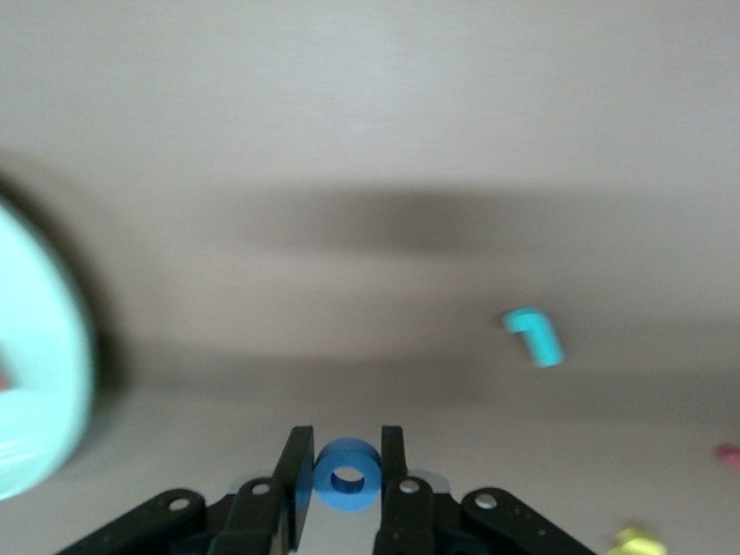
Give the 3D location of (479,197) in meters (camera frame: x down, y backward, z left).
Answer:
(-0.040, -0.207, -0.049)

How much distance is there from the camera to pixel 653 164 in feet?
0.655

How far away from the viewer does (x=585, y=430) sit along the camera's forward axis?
0.242m

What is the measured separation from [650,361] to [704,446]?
63 mm

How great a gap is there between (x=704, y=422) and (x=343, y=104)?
247mm

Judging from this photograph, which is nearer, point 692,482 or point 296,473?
point 296,473

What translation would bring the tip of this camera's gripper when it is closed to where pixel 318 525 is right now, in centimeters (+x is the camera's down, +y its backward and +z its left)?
(8.5, -10.5, 2.3)

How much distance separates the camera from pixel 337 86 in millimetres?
196

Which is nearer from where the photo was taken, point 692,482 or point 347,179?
point 347,179

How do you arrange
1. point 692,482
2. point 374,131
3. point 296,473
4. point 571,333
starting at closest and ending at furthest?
point 296,473 < point 374,131 < point 571,333 < point 692,482

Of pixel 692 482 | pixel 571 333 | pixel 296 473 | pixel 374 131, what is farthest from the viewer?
pixel 692 482

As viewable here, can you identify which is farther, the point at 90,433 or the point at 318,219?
the point at 90,433

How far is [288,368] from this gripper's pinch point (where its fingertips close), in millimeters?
83

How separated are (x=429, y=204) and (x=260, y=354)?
0.117 m

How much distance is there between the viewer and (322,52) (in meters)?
0.192

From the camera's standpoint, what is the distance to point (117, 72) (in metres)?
0.198

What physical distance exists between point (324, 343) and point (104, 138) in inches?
5.62

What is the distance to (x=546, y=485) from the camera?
253 millimetres

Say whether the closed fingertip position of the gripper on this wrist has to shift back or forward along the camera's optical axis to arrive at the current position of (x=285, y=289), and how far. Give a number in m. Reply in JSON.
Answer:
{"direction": "forward", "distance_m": 0.061}

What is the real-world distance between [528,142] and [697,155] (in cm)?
7.5

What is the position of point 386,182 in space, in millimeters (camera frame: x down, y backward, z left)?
(-46, -207, -6)

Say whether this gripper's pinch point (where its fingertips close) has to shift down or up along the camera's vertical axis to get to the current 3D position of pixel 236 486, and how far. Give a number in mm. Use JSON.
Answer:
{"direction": "down", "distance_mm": 58}

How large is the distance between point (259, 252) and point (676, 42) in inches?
8.04

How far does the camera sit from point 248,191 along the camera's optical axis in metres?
0.211

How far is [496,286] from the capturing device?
0.220 meters

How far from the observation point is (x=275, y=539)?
9.6cm

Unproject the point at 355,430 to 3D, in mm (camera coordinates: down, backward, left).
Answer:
(82, -248, 10)
